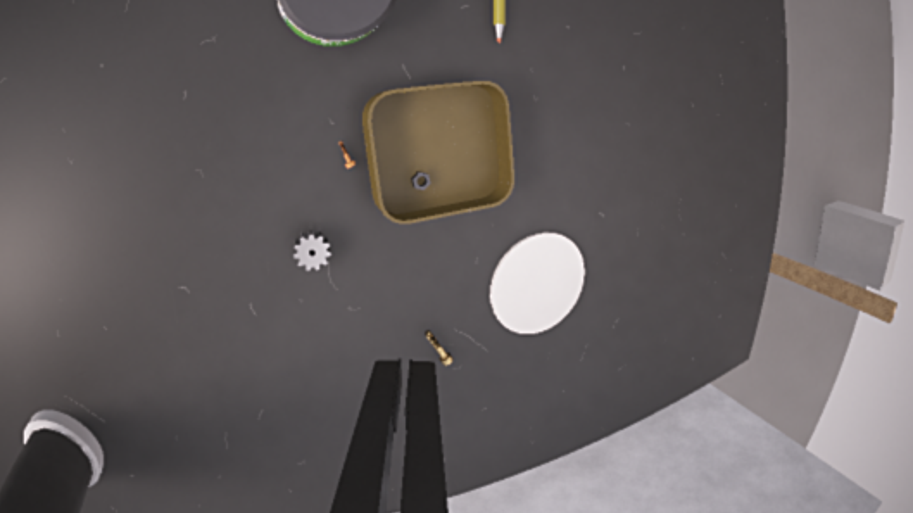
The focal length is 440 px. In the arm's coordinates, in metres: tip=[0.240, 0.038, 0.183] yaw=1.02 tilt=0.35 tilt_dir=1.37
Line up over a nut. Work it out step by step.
Nut: at (416, 177)
Where the gripper would land: (332, 210)
Error right in the image: about 0.066 m
Error up in the image: about 0.025 m
Image right, in the arm's axes = (cos(yaw), sin(yaw)) = (cos(1.02), sin(1.02)) = (0.523, 0.852)
Image up, in the arm's axes = (-sin(yaw), cos(yaw)) = (-0.852, 0.523)
Move = error right * image right + error up * image up = 0.066 * (0.523, 0.852) + 0.025 * (-0.852, 0.523) = (0.013, 0.069) m
New position = tip + move = (0.240, 0.038) + (0.013, 0.069) = (0.253, 0.107) m
Distance to move = sqrt(0.013^2 + 0.069^2) = 0.070 m
Already lined up (within 0.02 m)? 0.070 >= 0.02, so no
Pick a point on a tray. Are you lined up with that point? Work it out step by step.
Tray: at (439, 149)
Where the gripper would land: (332, 210)
Error right in the image: about 0.086 m
Error up in the image: about 0.046 m
Image right, in the arm's axes = (cos(yaw), sin(yaw)) = (cos(1.02), sin(1.02)) = (0.523, 0.852)
Image up, in the arm's axes = (-sin(yaw), cos(yaw)) = (-0.852, 0.523)
Move = error right * image right + error up * image up = 0.086 * (0.523, 0.852) + 0.046 * (-0.852, 0.523) = (0.006, 0.097) m
New position = tip + move = (0.240, 0.038) + (0.006, 0.097) = (0.246, 0.135) m
Distance to move = sqrt(0.006^2 + 0.097^2) = 0.097 m
Lined up (within 0.02 m)? 0.097 >= 0.02, so no
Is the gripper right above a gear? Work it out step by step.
Gear: at (311, 254)
Where the gripper would land: (332, 210)
Error right in the image: about -0.019 m
Error up in the image: about -0.030 m
Image right, in the arm's axes = (cos(yaw), sin(yaw)) = (cos(1.02), sin(1.02)) = (0.523, 0.852)
Image up, in the arm's axes = (-sin(yaw), cos(yaw)) = (-0.852, 0.523)
Move = error right * image right + error up * image up = -0.019 * (0.523, 0.852) + (-0.030) * (-0.852, 0.523) = (0.016, -0.032) m
New position = tip + move = (0.240, 0.038) + (0.016, -0.032) = (0.256, 0.006) m
Distance to move = sqrt(0.016^2 + (-0.032)^2) = 0.036 m
Lined up (within 0.02 m)? 0.036 >= 0.02, so no
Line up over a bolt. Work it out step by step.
Bolt: at (440, 351)
Where the gripper would land: (332, 210)
Error right in the image: about 0.088 m
Error up in the image: about -0.134 m
Image right, in the arm's axes = (cos(yaw), sin(yaw)) = (cos(1.02), sin(1.02)) = (0.523, 0.852)
Image up, in the arm's axes = (-sin(yaw), cos(yaw)) = (-0.852, 0.523)
Move = error right * image right + error up * image up = 0.088 * (0.523, 0.852) + (-0.134) * (-0.852, 0.523) = (0.160, 0.005) m
New position = tip + move = (0.240, 0.038) + (0.160, 0.005) = (0.400, 0.043) m
Distance to move = sqrt(0.160^2 + 0.005^2) = 0.160 m
Already lined up (within 0.02 m)? 0.160 >= 0.02, so no
